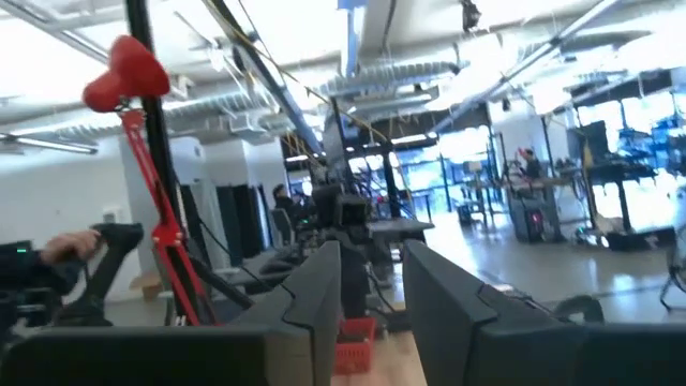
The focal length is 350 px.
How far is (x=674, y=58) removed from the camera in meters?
4.37

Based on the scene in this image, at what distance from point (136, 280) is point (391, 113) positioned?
180.05 inches

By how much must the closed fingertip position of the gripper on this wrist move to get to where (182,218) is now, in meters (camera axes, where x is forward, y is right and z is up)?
(0.590, -0.328, -0.028)

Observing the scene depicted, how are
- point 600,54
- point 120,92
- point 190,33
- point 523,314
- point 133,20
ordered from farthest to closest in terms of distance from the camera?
point 600,54, point 190,33, point 133,20, point 120,92, point 523,314

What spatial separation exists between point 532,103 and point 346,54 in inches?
119.34

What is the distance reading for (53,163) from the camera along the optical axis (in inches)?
190.13

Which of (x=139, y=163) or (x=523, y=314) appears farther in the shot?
(x=139, y=163)

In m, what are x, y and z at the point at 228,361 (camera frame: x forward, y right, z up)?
(0.035, -0.011, -0.017)

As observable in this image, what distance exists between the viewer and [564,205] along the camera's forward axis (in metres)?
4.49

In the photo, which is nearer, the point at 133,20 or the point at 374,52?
the point at 133,20

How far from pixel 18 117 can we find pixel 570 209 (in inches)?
273.23

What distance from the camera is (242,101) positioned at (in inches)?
190.58

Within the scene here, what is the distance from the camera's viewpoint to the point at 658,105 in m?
4.46

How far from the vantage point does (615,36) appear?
456.0 cm

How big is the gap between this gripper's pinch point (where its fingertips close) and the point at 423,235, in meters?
1.21

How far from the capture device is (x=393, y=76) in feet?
15.16

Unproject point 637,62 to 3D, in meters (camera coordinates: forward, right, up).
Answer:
(4.549, 3.931, 1.748)

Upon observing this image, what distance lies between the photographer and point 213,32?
11.523 ft

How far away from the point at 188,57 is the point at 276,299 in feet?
14.68

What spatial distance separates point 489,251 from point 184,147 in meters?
4.72

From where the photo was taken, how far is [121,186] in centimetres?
490.2

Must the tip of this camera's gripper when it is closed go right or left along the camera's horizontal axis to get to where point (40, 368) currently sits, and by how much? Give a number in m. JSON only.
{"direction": "left", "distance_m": 0.041}

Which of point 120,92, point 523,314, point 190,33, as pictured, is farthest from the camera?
point 190,33

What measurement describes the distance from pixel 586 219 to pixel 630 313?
2.06m

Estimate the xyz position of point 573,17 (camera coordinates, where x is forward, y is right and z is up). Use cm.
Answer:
(397.5, 270.7, 205.0)

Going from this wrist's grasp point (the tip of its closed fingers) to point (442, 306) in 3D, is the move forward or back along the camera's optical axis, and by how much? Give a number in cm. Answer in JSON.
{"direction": "back", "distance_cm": 3.4}

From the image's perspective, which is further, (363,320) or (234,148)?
(234,148)
